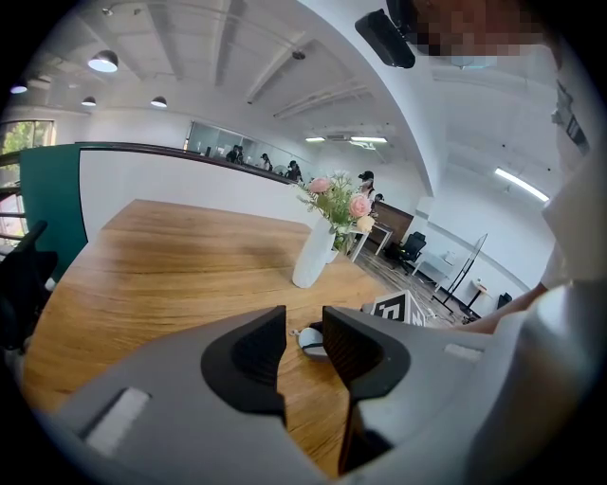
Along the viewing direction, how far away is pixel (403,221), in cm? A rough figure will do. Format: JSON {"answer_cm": 386}
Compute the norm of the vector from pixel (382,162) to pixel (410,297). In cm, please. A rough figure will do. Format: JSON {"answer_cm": 540}
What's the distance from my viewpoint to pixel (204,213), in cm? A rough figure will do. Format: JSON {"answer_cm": 56}
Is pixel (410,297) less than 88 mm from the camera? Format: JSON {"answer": false}
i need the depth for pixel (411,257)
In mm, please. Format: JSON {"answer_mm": 3160}
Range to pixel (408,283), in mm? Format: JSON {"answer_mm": 2645}
